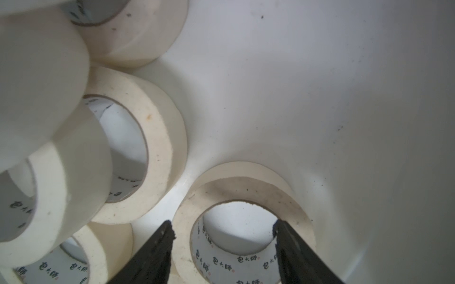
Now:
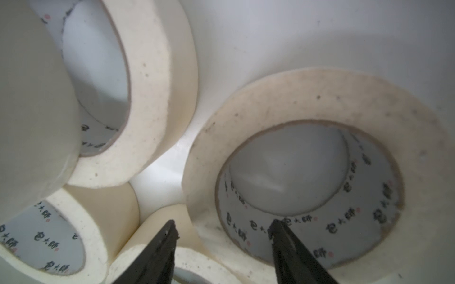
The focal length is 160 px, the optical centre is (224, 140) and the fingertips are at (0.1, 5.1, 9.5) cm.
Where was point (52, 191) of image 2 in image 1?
[81, 226]
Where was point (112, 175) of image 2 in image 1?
[126, 215]
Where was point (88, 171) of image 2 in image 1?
[109, 212]
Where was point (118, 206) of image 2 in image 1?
[120, 239]
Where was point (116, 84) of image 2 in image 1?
[131, 150]
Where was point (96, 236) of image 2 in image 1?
[101, 263]
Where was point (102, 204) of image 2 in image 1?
[111, 237]
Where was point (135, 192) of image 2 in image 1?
[133, 230]
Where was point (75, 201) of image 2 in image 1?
[92, 234]
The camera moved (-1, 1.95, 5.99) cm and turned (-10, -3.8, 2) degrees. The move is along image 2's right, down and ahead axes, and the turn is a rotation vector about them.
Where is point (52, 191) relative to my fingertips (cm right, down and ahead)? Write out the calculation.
Match in image 1: (81, 226)
Lens distortion: small
With the camera's turn undone = (81, 226) rotated by (10, 3.8, -2) degrees = (110, 194)
Disparity in x = 110 - 52 = 58 px
Pixels from centre = 110 - 224 = -114 px
Depth = (focal length × move right - pixels from centre × move ahead) / disparity = (160 × (-1) - (-114) × 5.99) / 58 = (-160 - (-682.86)) / 58 = 522.86 / 58 = 9.0 cm
Right of the camera ≈ -9.7 cm
Down from the camera ≈ 2.7 cm
Offset = (right, down, depth) - fingertips = (-9.7, 2.7, 9.0) - (0.1, 5.1, 9.5) = (-9.8, -2.4, -0.5) cm
Between the fingers? no
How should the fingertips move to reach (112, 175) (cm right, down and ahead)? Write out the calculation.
Match in image 1: (126, 215)
Lens distortion: small
With the camera's turn undone = (126, 215) rotated by (10, 3.8, -2) degrees = (147, 184)
Disparity in x = 147 - 112 = 35 px
Pixels from centre = 147 - 224 = -77 px
Depth = (focal length × move right - pixels from centre × move ahead) / disparity = (160 × (-1) - (-77) × 5.99) / 35 = (-160 - (-461.23)) / 35 = 301.23 / 35 = 8.6 cm
Right of the camera ≈ -6.0 cm
Down from the camera ≈ 1.7 cm
Offset = (right, down, depth) - fingertips = (-6.0, 1.7, 8.6) - (0.1, 5.1, 9.5) = (-6.1, -3.4, -0.9) cm
Between the fingers? no
